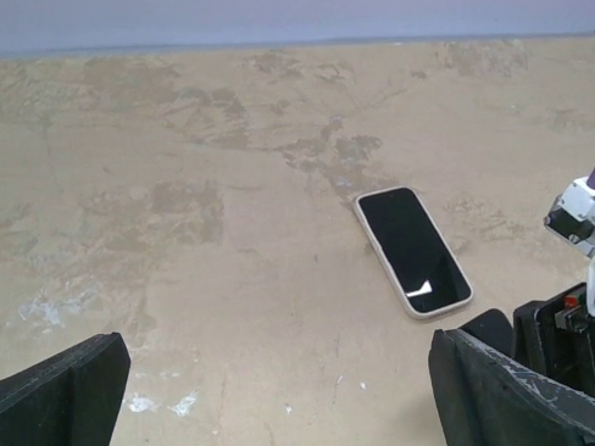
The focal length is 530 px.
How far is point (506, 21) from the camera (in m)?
0.814
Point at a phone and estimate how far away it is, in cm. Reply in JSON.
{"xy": [416, 257], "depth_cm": 54.0}
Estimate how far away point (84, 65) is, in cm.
62.9
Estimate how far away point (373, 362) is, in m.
0.483
